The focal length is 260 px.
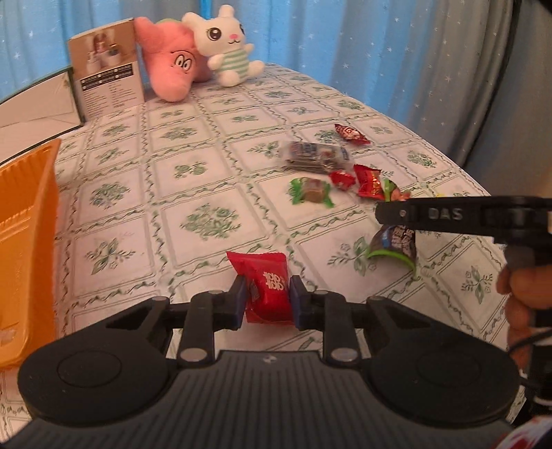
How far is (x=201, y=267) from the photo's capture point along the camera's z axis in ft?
0.645

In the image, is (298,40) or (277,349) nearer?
(277,349)

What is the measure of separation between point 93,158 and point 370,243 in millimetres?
367

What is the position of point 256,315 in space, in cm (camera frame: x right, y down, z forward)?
(-0.7, 5.5, 13.9)

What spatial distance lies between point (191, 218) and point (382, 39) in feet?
2.789

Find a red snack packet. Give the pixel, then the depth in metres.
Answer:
(267, 285), 0.140 metres

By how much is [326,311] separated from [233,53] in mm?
508

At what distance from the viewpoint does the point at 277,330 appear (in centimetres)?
16.4

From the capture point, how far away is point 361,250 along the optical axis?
21.2cm

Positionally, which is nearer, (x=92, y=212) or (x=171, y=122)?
(x=92, y=212)

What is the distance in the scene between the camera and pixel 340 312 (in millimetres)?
83

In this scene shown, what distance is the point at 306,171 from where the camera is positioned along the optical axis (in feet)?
0.937

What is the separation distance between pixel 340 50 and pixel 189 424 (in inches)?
36.77

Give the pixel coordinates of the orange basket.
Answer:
(28, 238)

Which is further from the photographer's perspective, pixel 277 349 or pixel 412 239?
pixel 412 239

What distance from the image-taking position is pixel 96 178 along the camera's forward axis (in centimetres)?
27.0

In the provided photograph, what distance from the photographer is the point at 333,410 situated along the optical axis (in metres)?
0.041

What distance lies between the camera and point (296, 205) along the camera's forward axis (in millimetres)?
247

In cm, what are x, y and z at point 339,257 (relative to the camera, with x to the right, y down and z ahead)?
(5.8, 3.3, 20.6)
